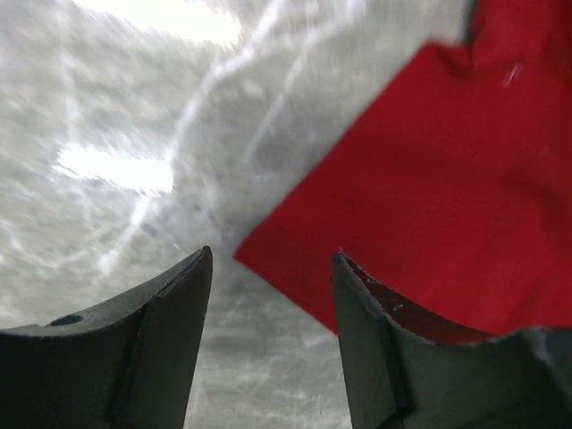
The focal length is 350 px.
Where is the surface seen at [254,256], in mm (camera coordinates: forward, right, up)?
(175, -15, -20)

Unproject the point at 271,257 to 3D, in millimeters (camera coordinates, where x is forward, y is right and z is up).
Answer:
(176, -7, -21)

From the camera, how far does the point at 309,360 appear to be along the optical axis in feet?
0.664

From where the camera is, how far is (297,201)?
0.552ft

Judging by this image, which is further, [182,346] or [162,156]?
[162,156]

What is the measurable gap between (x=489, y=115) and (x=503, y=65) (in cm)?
2.2

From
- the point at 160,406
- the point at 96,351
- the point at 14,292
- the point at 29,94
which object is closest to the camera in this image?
the point at 96,351

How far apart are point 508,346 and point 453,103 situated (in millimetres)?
151

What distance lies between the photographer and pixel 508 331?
0.696 feet

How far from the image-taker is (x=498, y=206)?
18.3 centimetres

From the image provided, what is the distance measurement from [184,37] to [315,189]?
0.085 m

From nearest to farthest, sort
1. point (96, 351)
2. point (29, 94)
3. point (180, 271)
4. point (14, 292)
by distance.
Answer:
point (96, 351)
point (180, 271)
point (29, 94)
point (14, 292)

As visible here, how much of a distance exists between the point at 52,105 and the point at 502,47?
0.636ft

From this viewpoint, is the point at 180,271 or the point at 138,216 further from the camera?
the point at 138,216

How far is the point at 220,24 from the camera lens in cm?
13.9

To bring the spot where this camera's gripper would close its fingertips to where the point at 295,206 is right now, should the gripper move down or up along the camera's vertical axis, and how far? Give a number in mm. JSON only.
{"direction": "up", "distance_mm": 23}

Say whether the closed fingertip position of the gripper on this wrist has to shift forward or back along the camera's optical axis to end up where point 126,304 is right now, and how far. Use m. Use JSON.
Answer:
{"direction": "back", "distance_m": 0.063}

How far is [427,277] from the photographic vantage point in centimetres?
19.2

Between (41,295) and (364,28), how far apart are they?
0.193 metres

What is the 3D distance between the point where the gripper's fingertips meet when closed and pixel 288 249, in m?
0.028

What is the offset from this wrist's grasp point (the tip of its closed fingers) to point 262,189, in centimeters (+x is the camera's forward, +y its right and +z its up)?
(1.5, -0.5, 3.1)

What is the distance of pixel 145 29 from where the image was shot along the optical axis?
0.136 metres

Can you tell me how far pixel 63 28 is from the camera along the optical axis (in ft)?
0.434

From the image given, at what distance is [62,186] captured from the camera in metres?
0.152

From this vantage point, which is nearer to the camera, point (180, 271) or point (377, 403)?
point (377, 403)

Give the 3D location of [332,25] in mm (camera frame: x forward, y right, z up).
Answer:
(145, 20, 80)

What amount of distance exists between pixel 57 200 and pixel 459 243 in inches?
7.84
